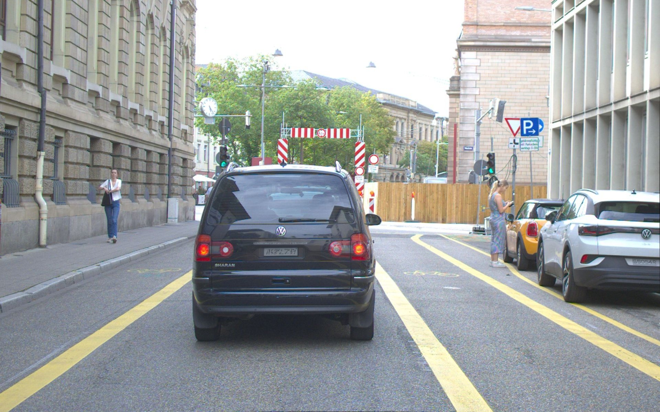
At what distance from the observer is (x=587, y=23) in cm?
4021

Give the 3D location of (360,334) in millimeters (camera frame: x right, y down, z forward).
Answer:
(309, 1256, 11234)

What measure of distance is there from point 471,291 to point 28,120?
1084 centimetres

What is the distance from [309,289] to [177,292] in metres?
6.84

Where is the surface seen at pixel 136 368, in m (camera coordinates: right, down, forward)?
(-1.61, 1.40, 9.92)

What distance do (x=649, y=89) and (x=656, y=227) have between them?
57.7 feet

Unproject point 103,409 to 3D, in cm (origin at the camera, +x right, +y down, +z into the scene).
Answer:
(-154, 142, 811)

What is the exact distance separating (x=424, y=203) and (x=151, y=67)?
2289 centimetres

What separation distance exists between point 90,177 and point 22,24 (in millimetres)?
6319

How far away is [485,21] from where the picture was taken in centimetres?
6379

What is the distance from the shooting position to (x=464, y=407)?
8239 mm

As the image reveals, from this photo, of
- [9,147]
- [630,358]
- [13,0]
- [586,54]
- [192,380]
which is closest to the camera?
[192,380]

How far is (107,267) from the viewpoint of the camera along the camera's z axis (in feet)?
68.4

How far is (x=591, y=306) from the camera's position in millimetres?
16329

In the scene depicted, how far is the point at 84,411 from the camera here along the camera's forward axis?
26.4 ft

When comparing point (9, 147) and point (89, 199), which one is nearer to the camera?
point (9, 147)

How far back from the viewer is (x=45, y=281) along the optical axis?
17657 mm

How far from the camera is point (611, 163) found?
3634cm

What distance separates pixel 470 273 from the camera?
2166 centimetres

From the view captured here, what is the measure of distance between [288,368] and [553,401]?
2320mm

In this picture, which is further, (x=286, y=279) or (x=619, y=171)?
(x=619, y=171)

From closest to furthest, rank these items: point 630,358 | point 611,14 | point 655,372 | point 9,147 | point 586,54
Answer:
point 655,372, point 630,358, point 9,147, point 611,14, point 586,54
